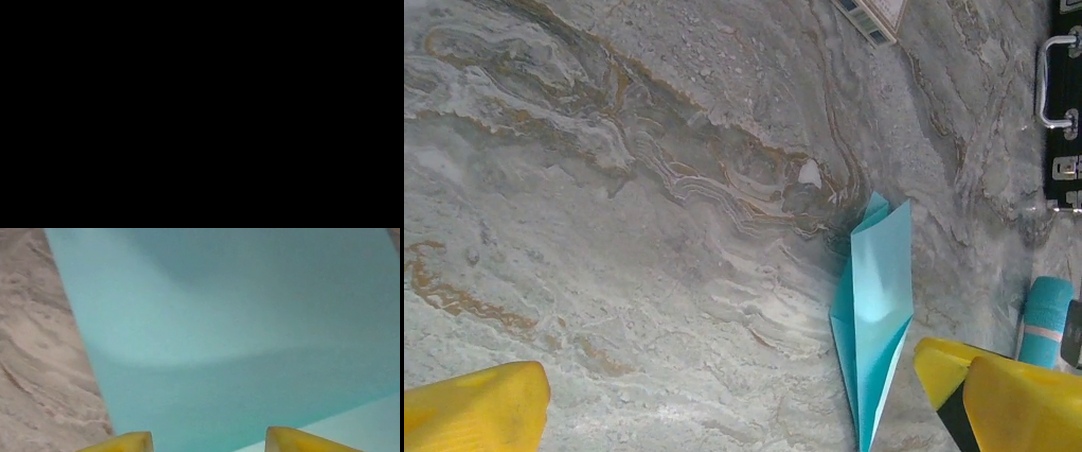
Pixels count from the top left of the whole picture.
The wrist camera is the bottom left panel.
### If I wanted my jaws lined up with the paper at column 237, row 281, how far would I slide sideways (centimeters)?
right 0.9

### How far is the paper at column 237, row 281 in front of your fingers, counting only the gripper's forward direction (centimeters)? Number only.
5.0

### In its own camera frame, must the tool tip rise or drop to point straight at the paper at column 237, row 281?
up

